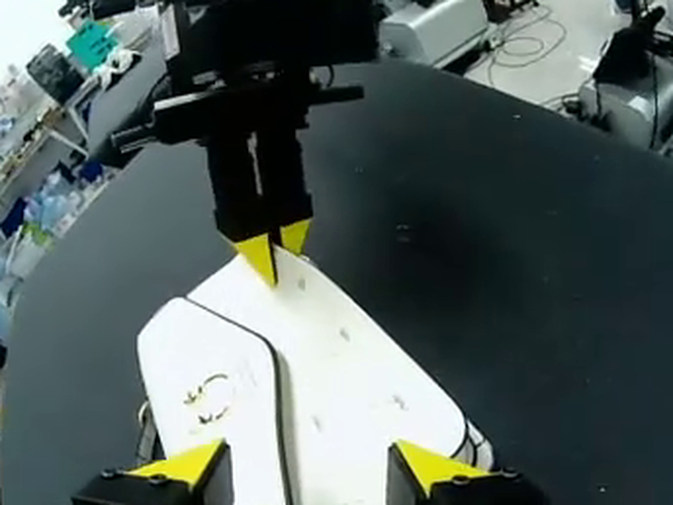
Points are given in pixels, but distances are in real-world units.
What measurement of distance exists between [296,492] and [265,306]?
106 mm

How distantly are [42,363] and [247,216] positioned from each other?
0.42 meters

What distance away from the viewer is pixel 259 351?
197 millimetres

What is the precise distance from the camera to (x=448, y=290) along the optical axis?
0.22m

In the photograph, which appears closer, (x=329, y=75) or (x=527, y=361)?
(x=527, y=361)

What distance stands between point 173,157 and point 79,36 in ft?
15.33

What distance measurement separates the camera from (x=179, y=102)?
167 mm

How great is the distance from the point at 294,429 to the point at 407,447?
0.255 ft

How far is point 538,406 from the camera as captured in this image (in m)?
0.16

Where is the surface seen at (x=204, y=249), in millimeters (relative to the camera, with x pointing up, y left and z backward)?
(4, 120, -365)

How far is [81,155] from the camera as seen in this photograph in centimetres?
413.1

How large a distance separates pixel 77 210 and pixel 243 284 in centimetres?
413.6

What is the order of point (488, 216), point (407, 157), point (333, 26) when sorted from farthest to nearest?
point (407, 157)
point (488, 216)
point (333, 26)

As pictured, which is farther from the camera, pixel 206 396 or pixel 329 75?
pixel 329 75

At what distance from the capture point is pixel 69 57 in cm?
369.1

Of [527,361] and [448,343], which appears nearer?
[527,361]

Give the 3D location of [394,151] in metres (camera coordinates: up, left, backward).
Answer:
(0.080, -0.046, -0.320)

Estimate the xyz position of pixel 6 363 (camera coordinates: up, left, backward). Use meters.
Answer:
(-0.165, 0.536, -0.499)

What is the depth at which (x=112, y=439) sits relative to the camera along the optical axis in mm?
278

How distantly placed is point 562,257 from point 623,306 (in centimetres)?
4.4

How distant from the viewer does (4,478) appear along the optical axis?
13.05 inches

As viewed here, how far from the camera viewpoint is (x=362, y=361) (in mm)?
169

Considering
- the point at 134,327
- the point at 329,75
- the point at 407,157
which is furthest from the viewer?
the point at 329,75
